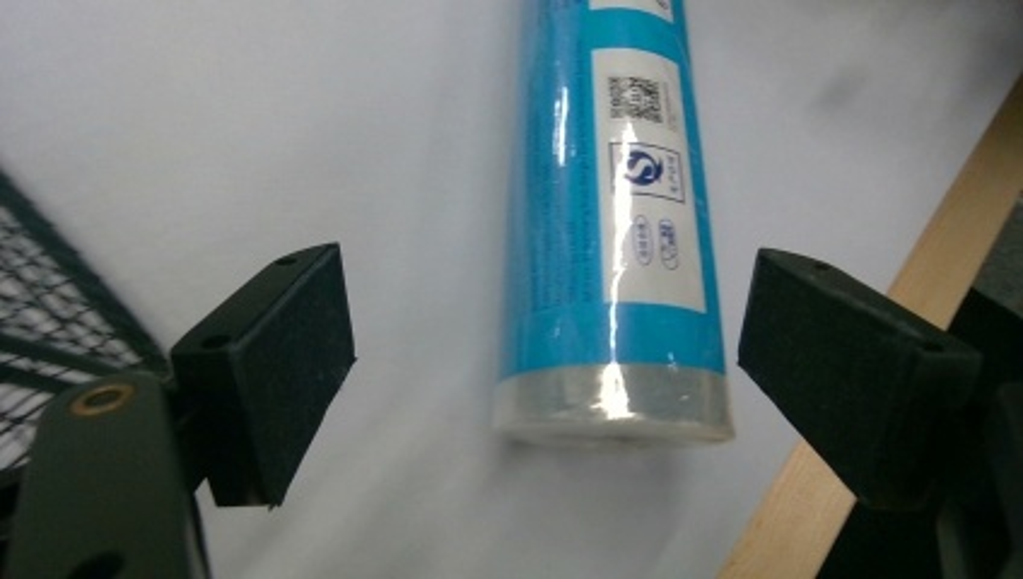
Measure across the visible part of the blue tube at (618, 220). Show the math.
Physical size ≈ 5.1 cm
Edge pixels: (514, 222), (710, 219)
Apparent size = sqrt((710 - 514)^2 + (222 - 219)^2) = 196 px
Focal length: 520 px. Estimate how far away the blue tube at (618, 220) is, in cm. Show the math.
Depth = focal length * physical size / apparent size = 520 * 5.1 / 196 = 13.5 cm
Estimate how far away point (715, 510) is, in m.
0.159
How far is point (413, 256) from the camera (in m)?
0.177
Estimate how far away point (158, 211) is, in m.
0.178
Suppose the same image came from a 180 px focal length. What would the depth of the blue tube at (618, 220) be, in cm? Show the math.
Depth = focal length * physical size / apparent size = 180 * 5.1 / 196 = 4.7 cm
